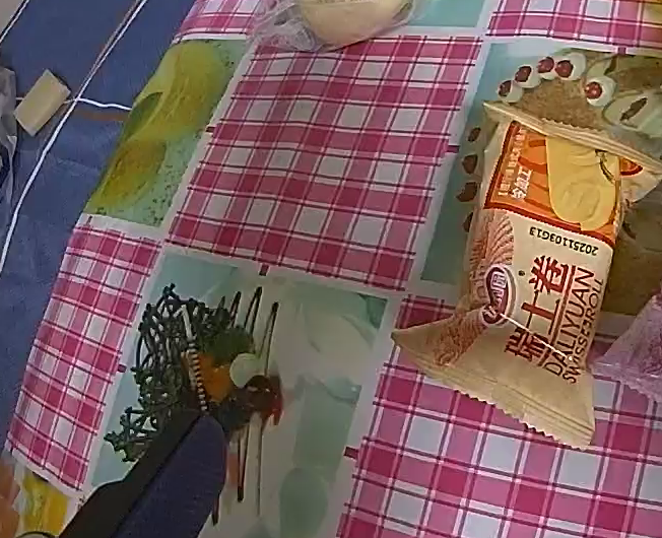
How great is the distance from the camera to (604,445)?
18.2 cm

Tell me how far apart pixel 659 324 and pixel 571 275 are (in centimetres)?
3.0

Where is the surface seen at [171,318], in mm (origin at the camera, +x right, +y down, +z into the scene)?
(-73, 22, 276)

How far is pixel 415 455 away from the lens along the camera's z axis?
20.8 cm

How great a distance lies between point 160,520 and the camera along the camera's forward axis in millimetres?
90

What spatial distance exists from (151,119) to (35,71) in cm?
18.0

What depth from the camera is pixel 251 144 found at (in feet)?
0.973

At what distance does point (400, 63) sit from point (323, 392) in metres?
0.153

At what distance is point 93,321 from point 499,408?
8.11 inches

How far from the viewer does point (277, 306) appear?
0.255m

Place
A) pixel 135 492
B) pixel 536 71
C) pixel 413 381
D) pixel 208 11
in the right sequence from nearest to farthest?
pixel 135 492 < pixel 413 381 < pixel 536 71 < pixel 208 11

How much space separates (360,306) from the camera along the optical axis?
239 mm

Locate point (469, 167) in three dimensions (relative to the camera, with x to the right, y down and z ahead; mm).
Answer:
(55, -40, 242)

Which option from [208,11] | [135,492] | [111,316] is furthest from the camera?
[208,11]

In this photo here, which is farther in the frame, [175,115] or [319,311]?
[175,115]

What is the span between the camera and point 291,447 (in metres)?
0.229

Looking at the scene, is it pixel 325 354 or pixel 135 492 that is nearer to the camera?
pixel 135 492

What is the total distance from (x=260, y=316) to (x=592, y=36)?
186 mm

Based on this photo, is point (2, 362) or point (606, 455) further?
point (2, 362)

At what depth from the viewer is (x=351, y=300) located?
0.241 metres

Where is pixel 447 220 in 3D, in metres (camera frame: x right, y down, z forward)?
(0.045, -0.019, 0.237)

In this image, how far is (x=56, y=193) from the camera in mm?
352

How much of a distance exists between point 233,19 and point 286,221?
151 mm
